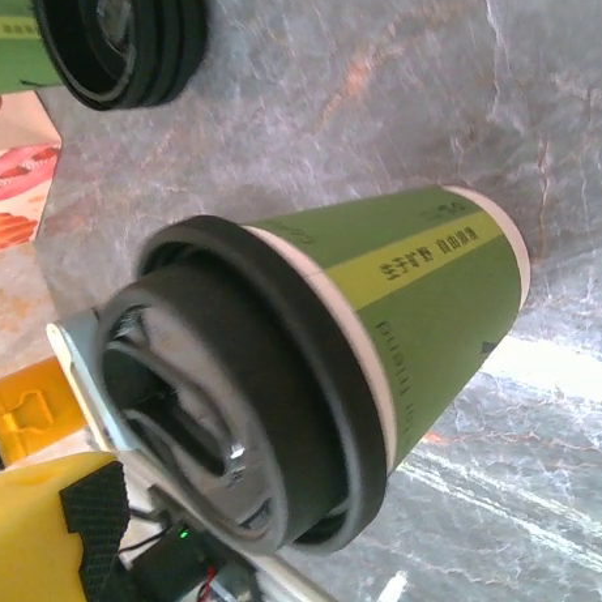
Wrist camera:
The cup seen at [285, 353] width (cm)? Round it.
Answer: 8
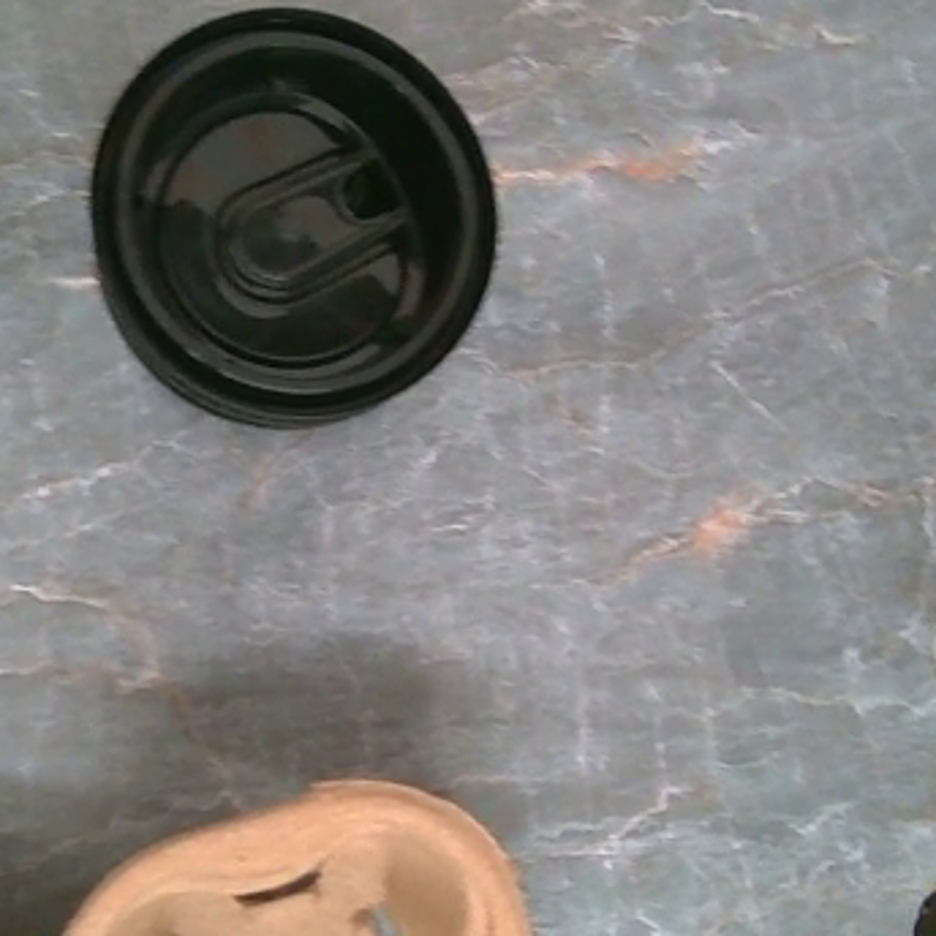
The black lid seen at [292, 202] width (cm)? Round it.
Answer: 9
